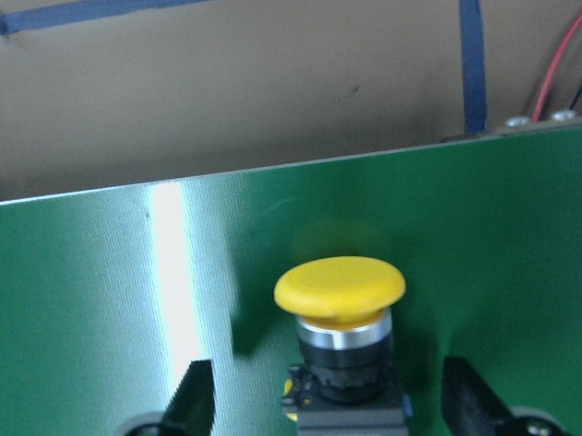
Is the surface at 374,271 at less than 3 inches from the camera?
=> No
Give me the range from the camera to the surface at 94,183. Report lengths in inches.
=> Roughly 9.2 inches
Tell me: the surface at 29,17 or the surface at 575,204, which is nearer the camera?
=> The surface at 575,204
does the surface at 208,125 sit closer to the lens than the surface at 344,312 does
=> No
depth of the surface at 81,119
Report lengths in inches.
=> Roughly 9.0 inches
